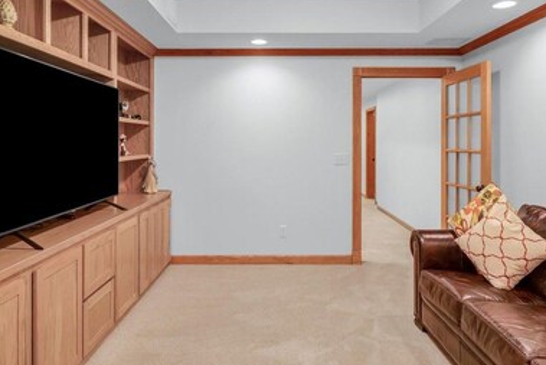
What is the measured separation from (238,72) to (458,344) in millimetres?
3295

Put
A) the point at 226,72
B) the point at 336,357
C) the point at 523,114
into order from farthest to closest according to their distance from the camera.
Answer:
1. the point at 226,72
2. the point at 523,114
3. the point at 336,357

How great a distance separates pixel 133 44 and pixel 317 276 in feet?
9.55

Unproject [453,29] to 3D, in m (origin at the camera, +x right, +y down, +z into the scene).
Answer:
(1.69, -1.44, 3.72)

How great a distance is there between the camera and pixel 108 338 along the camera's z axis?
9.67ft

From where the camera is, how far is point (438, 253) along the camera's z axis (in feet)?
9.58

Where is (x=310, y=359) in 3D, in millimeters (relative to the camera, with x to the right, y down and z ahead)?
(234, 1086, 2686)

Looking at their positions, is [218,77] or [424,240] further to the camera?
[218,77]

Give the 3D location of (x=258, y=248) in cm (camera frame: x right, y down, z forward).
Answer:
(-16, 72, 472)

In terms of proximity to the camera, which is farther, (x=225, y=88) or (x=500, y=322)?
(x=225, y=88)

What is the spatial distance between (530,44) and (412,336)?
2507 millimetres

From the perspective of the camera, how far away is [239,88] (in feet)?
14.8

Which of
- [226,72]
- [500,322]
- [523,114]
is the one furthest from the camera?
[226,72]

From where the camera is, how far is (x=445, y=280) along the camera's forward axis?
8.76 ft

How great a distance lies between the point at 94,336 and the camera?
2.69m

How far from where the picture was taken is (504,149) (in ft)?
12.2

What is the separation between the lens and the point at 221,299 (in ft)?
12.0

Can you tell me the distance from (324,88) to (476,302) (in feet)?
9.25

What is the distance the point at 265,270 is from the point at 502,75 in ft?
9.84

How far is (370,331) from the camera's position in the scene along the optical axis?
10.0 feet

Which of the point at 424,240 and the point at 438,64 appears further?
the point at 438,64

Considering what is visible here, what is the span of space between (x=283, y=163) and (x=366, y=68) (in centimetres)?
142

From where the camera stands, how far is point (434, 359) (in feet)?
8.76
